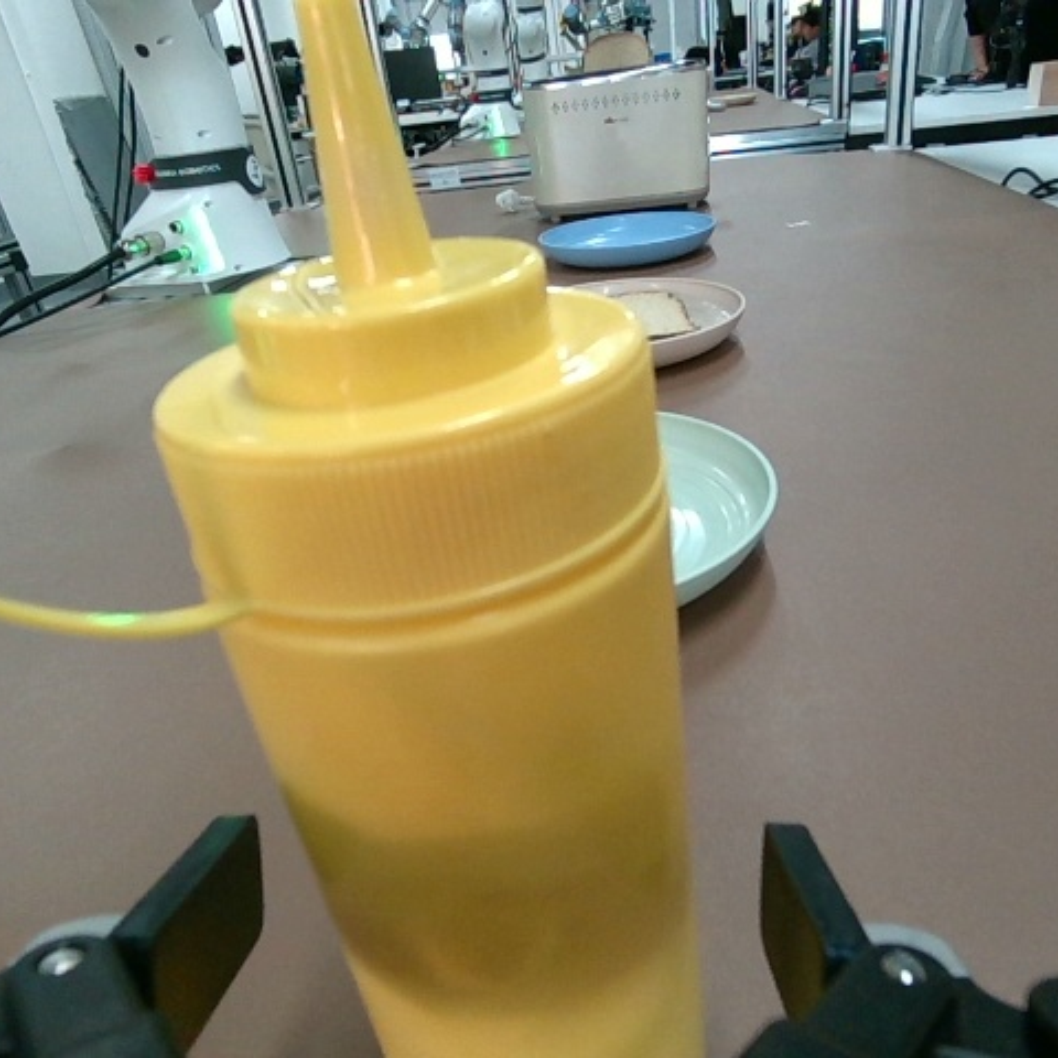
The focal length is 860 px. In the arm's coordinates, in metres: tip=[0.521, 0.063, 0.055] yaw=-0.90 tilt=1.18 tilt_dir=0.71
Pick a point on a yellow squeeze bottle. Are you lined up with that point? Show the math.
Yellow squeeze bottle: at (461, 662)
Where the gripper would land, going straight down: (561, 1030)
Gap right in the image ~ 0.007 m (measured in the arm's xy plane; from this camera angle, the point appears left of the landing spot)
Gap up in the image ~ -0.041 m (measured in the arm's xy plane; from this camera angle, the point appears above the landing spot)
Image right, in the arm's axes = (cos(yaw), sin(yaw)) = (cos(-0.90), sin(-0.90)) = (0.622, -0.783)
Image up, in the arm's axes = (-sin(yaw), cos(yaw)) = (0.783, 0.622)
Move = gap right * image right + gap up * image up = 0.007 * (0.622, -0.783) + (-0.041) * (0.783, 0.622) = (-0.028, -0.031) m
Goal = tip + move = (0.521, 0.063) + (-0.028, -0.031) = (0.493, 0.032) m
Distance to move = sqrt((-0.028)**2 + (-0.031)**2) = 0.042 m
Lined up (within 0.02 m)? 0.042 >= 0.02, so no
